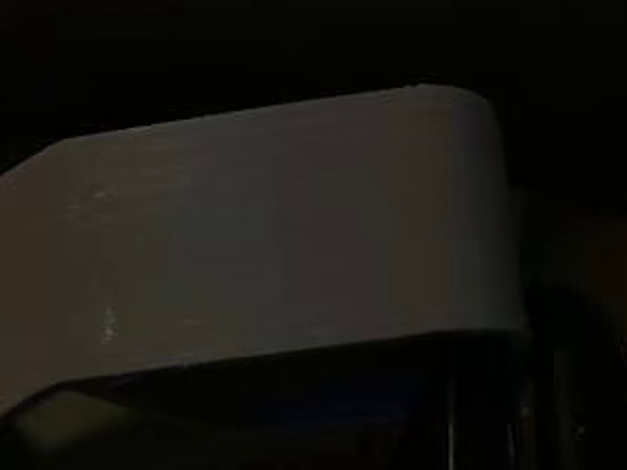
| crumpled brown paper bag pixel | not visible |
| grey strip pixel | 202,248 |
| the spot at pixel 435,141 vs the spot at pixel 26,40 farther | the spot at pixel 26,40 |
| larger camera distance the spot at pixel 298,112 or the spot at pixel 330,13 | the spot at pixel 330,13 |
